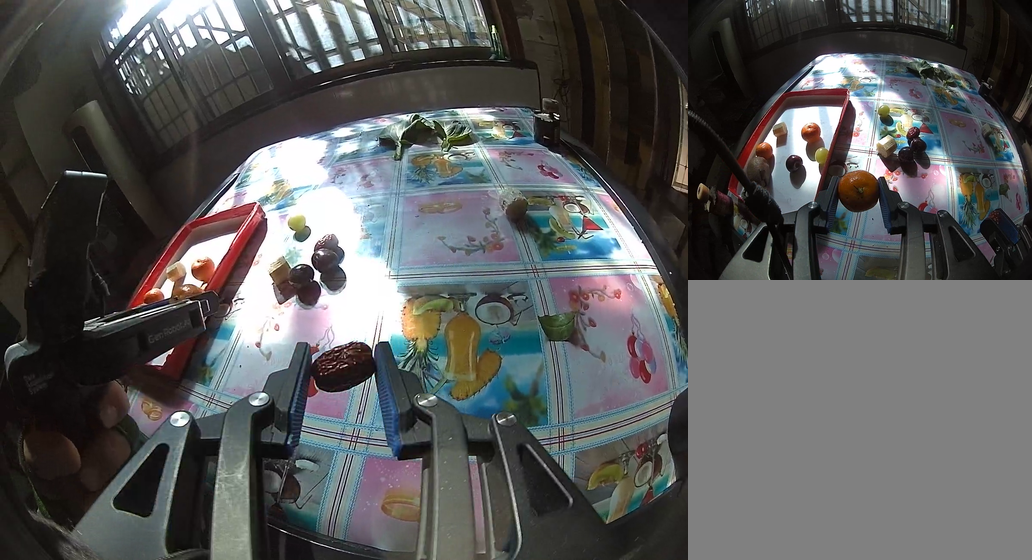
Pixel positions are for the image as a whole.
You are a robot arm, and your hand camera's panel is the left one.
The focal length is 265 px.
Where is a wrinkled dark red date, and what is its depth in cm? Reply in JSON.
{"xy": [342, 366], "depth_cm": 11.1}
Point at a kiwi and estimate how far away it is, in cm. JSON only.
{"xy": [516, 207], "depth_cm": 22.7}
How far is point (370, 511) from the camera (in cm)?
11.9
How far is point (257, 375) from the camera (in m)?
0.219
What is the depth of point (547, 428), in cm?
11.4
